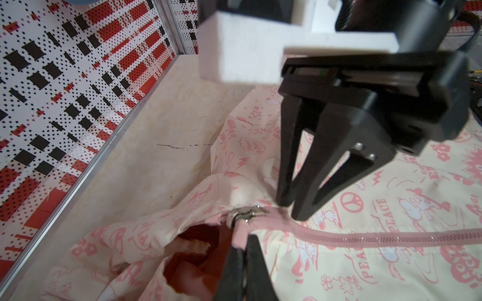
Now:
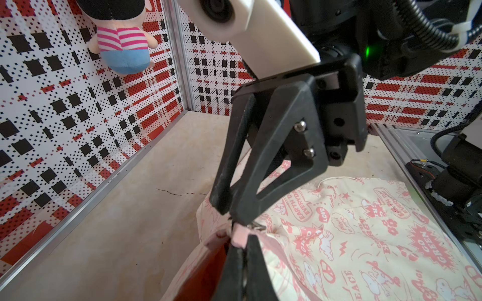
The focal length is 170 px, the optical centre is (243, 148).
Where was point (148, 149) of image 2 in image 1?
[142, 104]
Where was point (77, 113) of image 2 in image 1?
[44, 68]
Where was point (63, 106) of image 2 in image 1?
[22, 60]
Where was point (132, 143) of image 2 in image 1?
[124, 100]
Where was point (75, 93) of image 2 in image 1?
[31, 41]
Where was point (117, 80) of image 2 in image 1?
[81, 20]
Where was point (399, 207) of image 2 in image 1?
hidden
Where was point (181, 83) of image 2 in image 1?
[165, 20]
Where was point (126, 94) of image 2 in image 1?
[99, 39]
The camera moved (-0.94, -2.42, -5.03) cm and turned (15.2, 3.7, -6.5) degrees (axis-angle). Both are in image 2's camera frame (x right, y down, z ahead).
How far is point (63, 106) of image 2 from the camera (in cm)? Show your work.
Same point in image 1: (22, 60)
Lens distortion: small, but non-square pixels can throw off triangulation
Depth by eye: about 33.8 cm
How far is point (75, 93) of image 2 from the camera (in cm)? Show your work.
Same point in image 1: (31, 41)
Lens distortion: small, but non-square pixels can throw off triangulation
Depth by eye: about 35.5 cm
